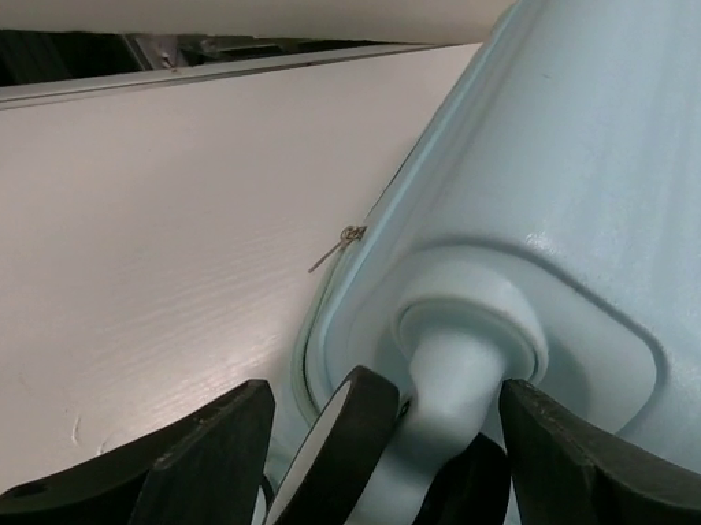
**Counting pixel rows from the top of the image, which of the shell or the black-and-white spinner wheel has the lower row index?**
the shell

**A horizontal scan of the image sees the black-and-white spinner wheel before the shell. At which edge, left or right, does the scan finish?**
right

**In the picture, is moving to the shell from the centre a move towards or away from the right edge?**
towards

